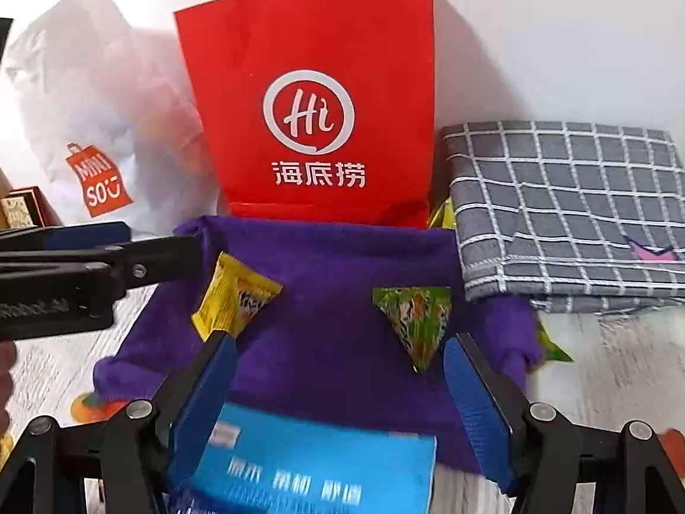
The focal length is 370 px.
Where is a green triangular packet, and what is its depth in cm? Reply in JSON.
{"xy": [418, 320], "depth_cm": 26.8}
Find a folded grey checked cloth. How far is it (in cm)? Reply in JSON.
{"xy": [575, 212], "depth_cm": 32.6}
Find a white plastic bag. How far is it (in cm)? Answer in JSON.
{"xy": [106, 124], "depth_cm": 30.7}
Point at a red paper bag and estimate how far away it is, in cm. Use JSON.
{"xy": [314, 100], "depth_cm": 30.5}
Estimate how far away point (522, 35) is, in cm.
32.9
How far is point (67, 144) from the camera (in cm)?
32.9
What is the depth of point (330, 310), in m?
0.337
